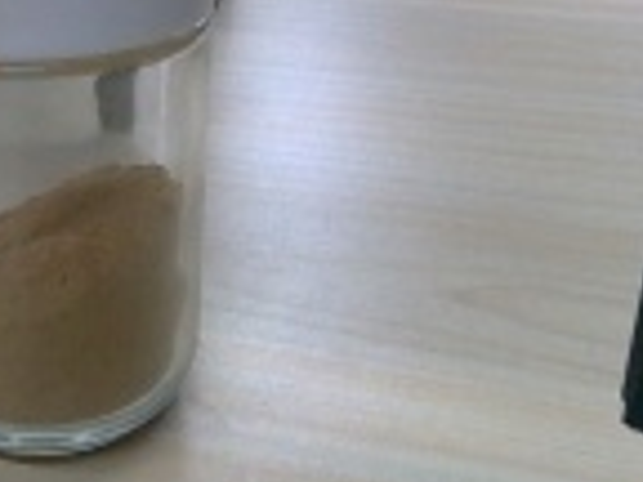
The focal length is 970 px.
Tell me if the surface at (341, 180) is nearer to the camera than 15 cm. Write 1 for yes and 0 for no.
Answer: 0
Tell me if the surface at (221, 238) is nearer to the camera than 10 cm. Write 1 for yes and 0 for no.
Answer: 0
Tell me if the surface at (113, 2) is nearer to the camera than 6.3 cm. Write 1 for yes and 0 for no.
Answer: 0
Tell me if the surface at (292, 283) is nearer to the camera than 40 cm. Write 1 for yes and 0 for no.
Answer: 1
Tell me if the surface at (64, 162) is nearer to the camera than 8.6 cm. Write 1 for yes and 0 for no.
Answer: 0
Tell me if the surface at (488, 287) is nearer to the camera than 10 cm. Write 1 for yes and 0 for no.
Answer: 0
